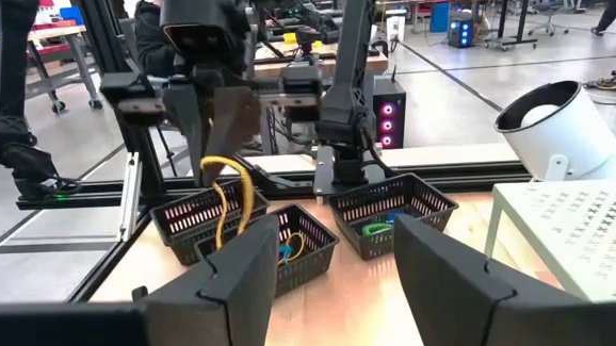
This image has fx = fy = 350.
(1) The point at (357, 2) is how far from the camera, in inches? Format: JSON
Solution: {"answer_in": 20.6}
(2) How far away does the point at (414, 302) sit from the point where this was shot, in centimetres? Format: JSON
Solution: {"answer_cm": 9.2}
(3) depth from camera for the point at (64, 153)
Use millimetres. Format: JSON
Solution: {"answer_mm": 3178}
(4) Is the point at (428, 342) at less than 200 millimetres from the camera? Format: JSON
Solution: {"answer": true}
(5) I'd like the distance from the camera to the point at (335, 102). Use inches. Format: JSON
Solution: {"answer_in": 20.9}
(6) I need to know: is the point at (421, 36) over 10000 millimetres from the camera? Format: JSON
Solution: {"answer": false}
